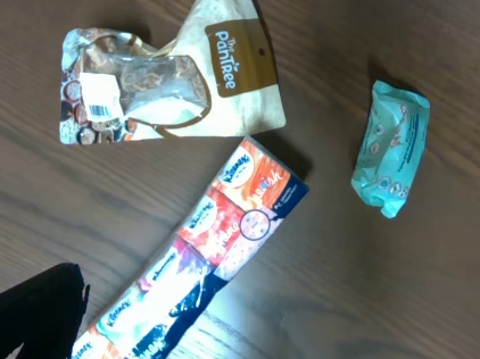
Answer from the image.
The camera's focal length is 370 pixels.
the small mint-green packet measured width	0.06 m
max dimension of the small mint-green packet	0.11 m
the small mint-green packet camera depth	0.34 m
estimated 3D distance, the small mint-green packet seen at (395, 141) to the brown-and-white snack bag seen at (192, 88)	0.20 m
